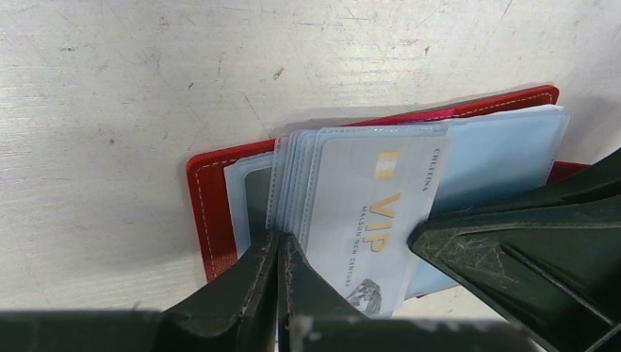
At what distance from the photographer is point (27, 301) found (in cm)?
12.8

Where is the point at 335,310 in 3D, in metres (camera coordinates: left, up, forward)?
(-0.005, -0.026, 0.078)

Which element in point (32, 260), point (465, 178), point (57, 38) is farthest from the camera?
point (465, 178)

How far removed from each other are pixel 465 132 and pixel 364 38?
5.9 centimetres

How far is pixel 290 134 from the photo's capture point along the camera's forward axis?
0.136m

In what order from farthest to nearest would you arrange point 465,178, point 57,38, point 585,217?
1. point 465,178
2. point 585,217
3. point 57,38

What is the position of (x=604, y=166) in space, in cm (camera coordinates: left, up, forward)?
(-12.5, 0.4, 17.7)

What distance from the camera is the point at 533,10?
15.5cm

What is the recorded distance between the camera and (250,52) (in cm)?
11.8

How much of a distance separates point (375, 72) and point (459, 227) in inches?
2.72

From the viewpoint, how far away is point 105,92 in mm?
107

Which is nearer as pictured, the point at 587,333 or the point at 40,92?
the point at 40,92

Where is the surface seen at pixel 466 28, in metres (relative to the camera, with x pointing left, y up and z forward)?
(-0.055, 0.051, 0.147)

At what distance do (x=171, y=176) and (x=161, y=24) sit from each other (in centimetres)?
4.6

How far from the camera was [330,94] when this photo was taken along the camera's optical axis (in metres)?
0.137

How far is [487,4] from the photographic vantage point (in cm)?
14.5

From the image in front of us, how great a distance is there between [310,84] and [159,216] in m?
0.066

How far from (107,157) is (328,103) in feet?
0.233

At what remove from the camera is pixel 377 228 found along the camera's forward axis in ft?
0.530

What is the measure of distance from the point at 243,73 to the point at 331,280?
90 mm

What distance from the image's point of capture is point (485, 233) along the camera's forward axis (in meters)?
0.161

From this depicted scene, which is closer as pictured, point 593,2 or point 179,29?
point 179,29

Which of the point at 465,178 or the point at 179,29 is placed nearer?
the point at 179,29
